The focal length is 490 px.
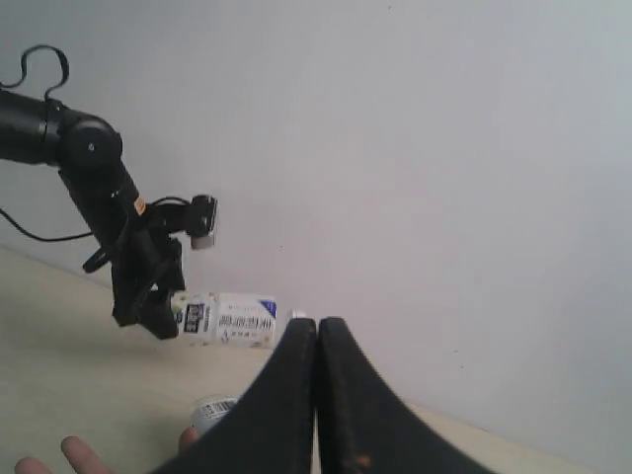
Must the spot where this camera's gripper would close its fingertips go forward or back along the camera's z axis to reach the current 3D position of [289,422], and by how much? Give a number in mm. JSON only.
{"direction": "back", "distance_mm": 47}

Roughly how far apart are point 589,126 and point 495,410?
0.41 meters

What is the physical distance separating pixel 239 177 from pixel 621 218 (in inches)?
20.38

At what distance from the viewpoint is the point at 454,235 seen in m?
0.67

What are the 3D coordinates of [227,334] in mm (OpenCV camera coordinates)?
(-88, 117, 493)

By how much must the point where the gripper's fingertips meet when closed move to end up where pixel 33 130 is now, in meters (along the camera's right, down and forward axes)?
(-0.227, -0.104, 0.273)

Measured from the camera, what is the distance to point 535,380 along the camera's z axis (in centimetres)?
68.5

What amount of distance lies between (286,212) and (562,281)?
1.277ft

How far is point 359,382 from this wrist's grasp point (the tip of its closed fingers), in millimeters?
35

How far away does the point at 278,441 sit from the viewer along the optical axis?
68mm

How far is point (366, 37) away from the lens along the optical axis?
653 millimetres

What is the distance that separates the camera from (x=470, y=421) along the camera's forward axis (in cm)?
71.9

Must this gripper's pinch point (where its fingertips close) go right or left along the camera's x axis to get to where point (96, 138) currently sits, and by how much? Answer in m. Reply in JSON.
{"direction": "left", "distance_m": 0.187}

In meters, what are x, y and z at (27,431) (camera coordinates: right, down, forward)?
(-0.284, 0.210, 0.484)

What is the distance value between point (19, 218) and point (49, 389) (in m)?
0.41

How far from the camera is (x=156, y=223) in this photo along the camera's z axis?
0.50m

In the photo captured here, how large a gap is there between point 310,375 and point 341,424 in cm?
1.8

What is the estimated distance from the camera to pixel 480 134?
64.1 cm

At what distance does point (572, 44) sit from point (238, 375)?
23.82 inches

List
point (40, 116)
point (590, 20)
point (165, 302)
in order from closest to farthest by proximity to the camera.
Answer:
point (40, 116) < point (165, 302) < point (590, 20)

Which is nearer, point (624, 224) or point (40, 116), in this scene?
point (40, 116)

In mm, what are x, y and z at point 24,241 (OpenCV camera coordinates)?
(-505, 39, 854)

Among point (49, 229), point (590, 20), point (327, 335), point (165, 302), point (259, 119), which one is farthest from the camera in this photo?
point (49, 229)

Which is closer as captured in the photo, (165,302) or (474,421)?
(165,302)

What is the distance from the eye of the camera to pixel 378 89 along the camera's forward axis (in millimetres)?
662

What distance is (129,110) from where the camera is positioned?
75.8 centimetres
